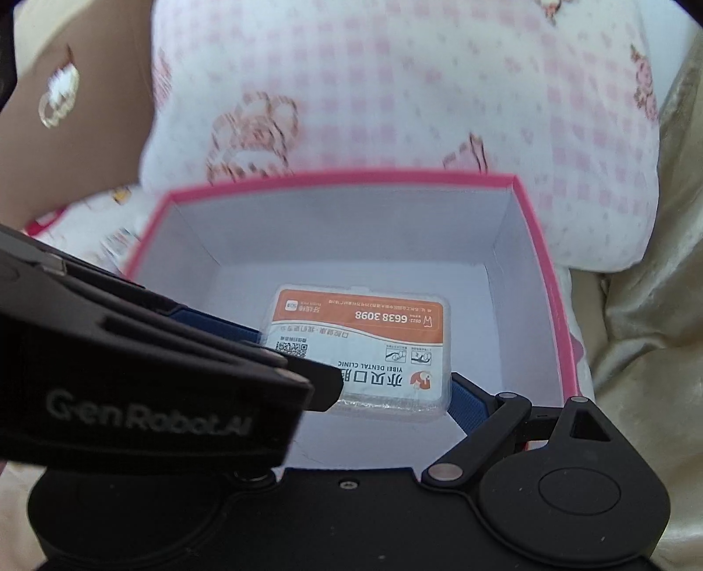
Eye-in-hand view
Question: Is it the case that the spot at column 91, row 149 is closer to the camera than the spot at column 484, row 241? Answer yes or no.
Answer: no

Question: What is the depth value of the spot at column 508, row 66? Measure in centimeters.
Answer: 20.4

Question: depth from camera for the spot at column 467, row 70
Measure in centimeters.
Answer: 21.7

